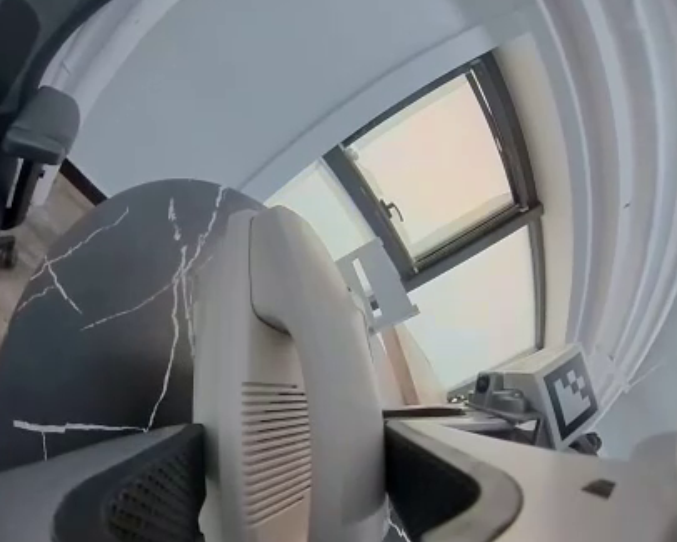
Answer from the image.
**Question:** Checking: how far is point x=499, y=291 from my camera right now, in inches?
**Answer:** 68.8

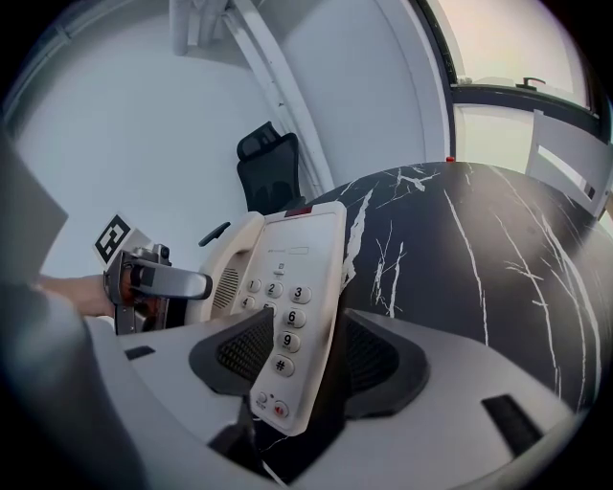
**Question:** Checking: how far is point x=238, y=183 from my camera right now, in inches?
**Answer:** 39.8

